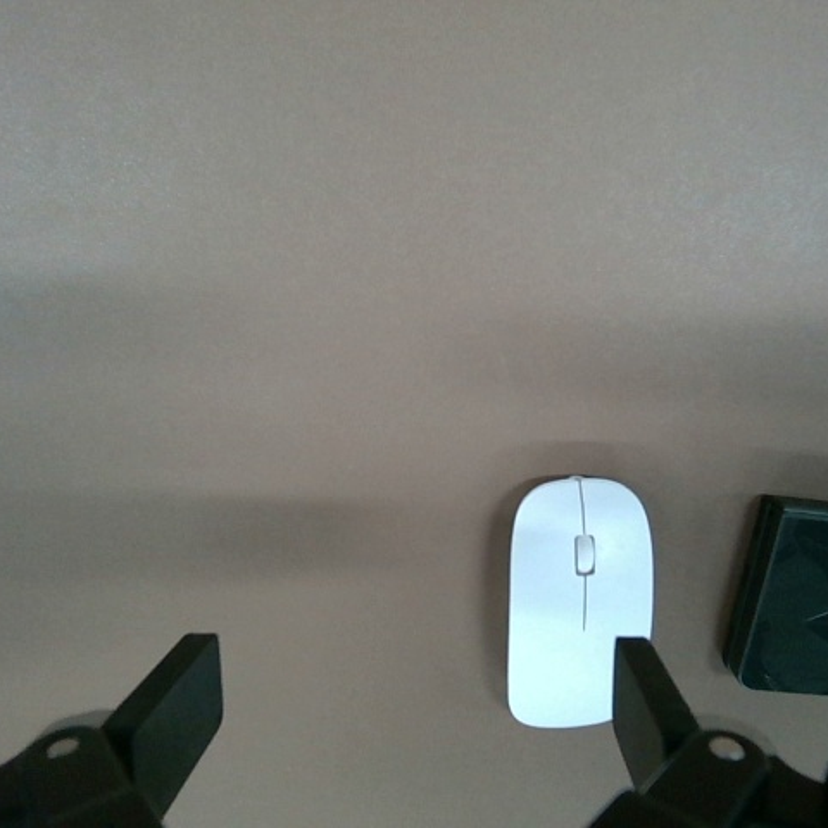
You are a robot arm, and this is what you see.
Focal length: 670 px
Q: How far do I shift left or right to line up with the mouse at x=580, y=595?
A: Approximately 5.7 cm right.
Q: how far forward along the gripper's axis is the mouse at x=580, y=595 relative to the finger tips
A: Approximately 9.3 cm.
